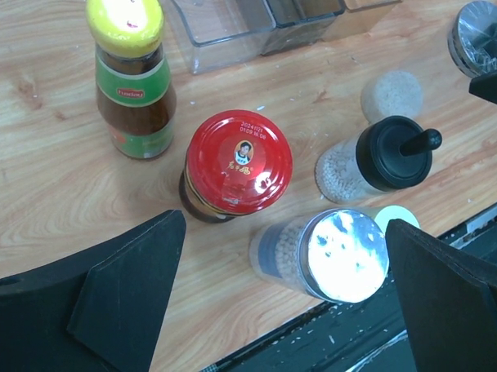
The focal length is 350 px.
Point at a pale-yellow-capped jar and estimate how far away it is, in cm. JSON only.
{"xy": [135, 92], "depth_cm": 19.7}
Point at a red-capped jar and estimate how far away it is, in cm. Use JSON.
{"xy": [239, 161], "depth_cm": 21.5}
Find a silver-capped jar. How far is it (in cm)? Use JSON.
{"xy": [318, 254], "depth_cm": 20.8}
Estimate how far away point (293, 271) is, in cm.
22.5
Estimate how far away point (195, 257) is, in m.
0.327
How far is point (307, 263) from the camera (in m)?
0.208
